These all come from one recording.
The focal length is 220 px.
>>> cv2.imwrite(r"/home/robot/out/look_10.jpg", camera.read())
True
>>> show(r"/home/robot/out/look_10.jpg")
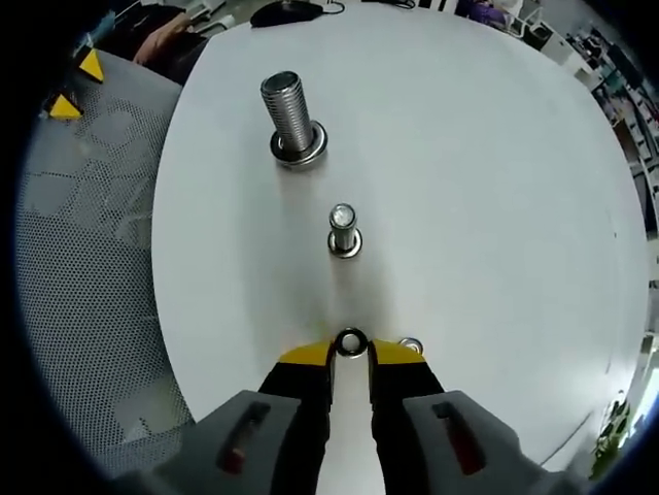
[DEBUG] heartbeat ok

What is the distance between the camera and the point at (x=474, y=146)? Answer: 14.5 centimetres
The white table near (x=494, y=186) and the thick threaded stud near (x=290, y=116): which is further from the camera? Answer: the white table
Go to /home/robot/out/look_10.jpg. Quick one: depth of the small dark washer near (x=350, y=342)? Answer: 12.2 centimetres
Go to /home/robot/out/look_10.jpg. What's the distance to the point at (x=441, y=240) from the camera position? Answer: 13.4 centimetres
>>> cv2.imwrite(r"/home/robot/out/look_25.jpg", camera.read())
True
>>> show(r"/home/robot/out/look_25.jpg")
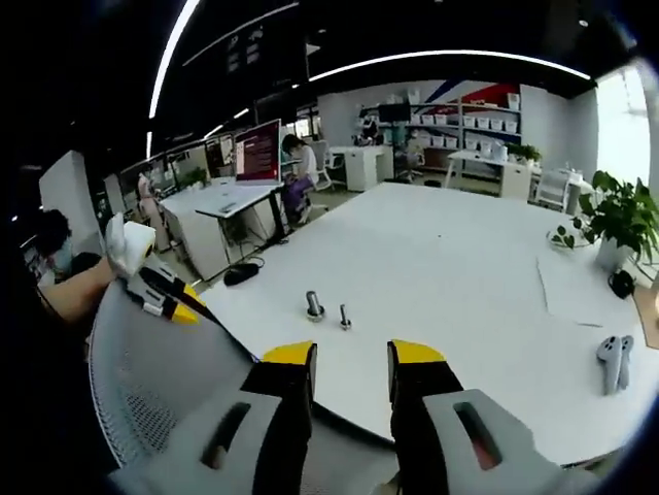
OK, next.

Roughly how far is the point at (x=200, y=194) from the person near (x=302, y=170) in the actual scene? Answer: 139.7 centimetres
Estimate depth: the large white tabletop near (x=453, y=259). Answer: 53.2 centimetres
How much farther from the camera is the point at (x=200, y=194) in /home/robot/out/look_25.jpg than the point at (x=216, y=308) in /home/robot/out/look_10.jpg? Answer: 220.4 centimetres
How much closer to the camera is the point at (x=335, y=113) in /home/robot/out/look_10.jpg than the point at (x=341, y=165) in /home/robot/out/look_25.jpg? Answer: 388.2 centimetres
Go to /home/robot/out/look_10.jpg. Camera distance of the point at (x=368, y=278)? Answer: 13.1 centimetres
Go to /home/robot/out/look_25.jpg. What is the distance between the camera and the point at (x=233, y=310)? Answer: 46.1 centimetres
